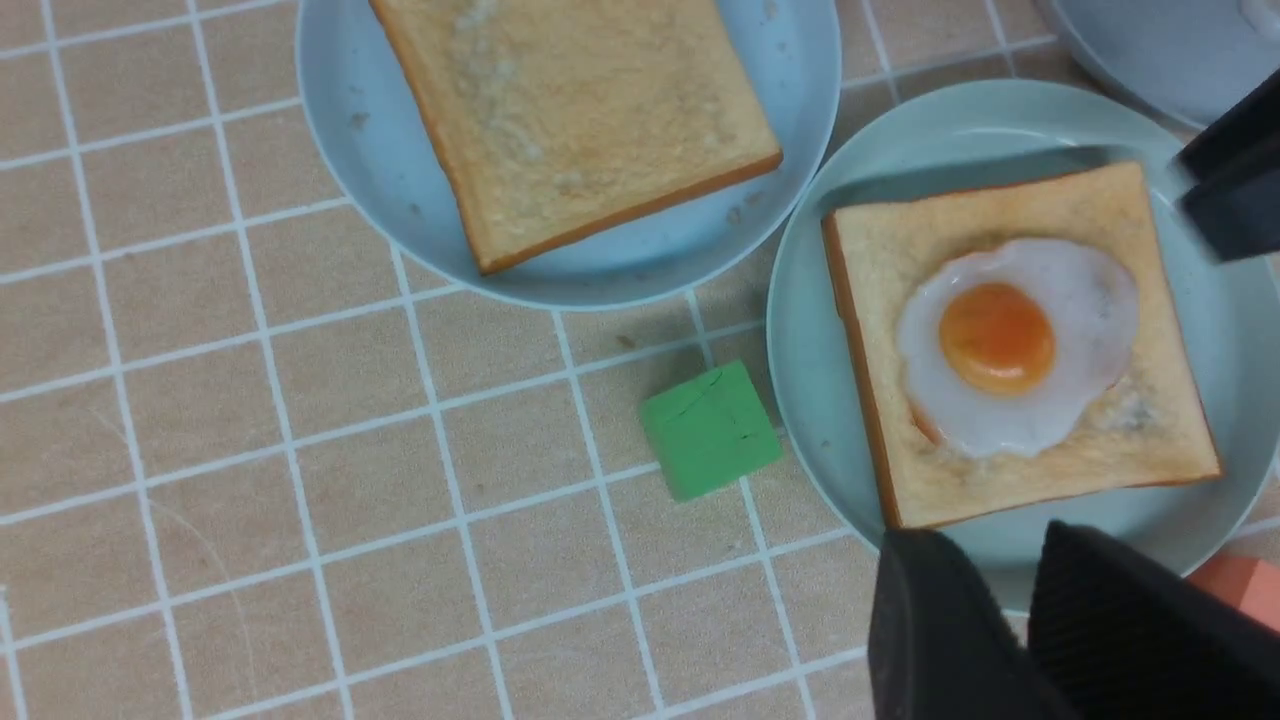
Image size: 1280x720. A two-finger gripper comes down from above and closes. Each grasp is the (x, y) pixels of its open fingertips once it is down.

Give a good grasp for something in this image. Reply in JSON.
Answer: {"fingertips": [[657, 364], [747, 508]]}

